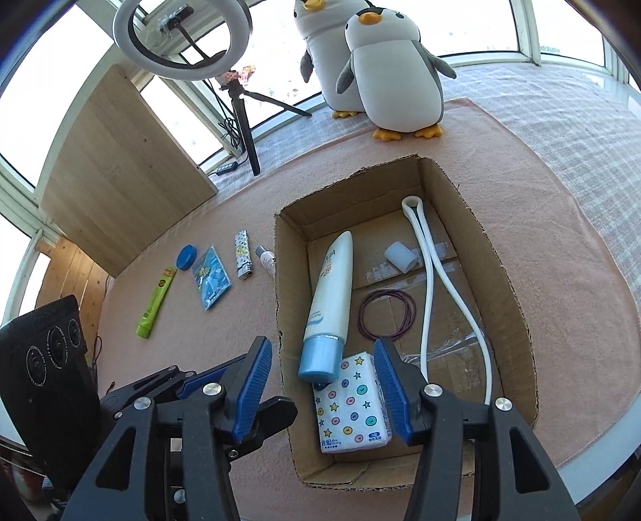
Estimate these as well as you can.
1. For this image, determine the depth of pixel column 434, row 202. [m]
0.233 metres
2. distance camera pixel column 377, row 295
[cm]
23.3 centimetres
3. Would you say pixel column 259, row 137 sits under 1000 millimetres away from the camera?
Yes
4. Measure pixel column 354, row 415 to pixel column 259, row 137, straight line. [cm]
58.7 centimetres
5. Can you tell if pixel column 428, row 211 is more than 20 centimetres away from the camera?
Yes
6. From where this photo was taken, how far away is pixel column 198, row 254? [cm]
41.3 centimetres
